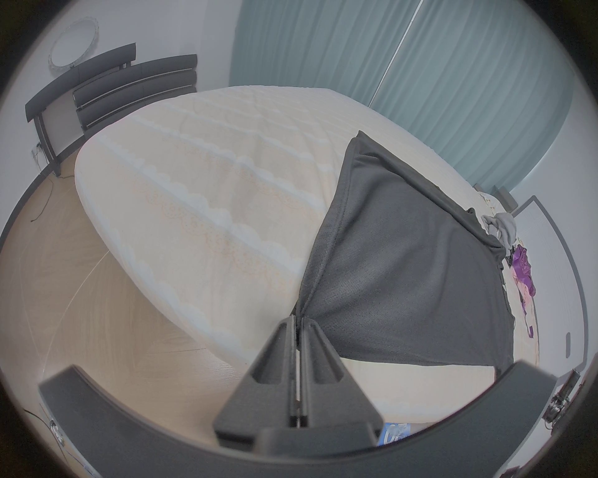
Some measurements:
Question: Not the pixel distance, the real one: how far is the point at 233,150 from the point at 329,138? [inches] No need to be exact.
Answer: 8 inches

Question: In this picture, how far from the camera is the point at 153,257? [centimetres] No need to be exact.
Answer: 10 centimetres

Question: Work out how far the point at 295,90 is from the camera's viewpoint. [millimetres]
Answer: 546 millimetres

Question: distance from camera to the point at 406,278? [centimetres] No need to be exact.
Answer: 15 centimetres

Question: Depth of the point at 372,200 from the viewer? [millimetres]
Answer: 197 millimetres

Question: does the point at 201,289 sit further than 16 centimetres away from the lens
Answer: No

